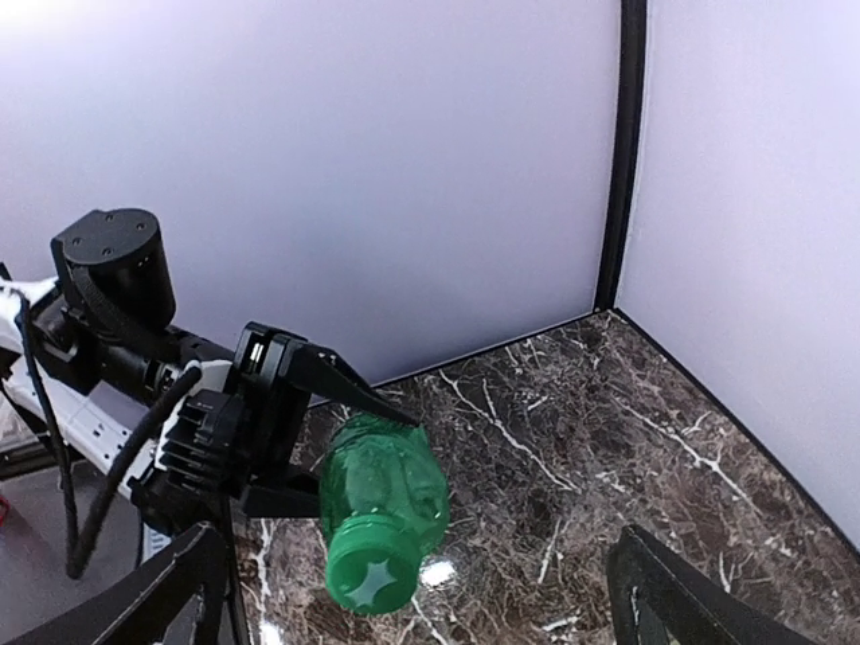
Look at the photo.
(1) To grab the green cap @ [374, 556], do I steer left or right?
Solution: left
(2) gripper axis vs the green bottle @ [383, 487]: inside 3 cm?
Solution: no
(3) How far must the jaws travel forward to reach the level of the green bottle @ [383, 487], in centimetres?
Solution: 6.3 cm
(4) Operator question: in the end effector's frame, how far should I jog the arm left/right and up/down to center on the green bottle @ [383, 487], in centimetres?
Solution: 1.4 cm to the left / 4.2 cm down
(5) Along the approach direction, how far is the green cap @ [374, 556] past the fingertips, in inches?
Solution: 0.9 in
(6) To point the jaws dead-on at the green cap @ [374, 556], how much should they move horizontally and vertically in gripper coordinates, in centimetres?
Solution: 1.4 cm to the left / 3.3 cm down
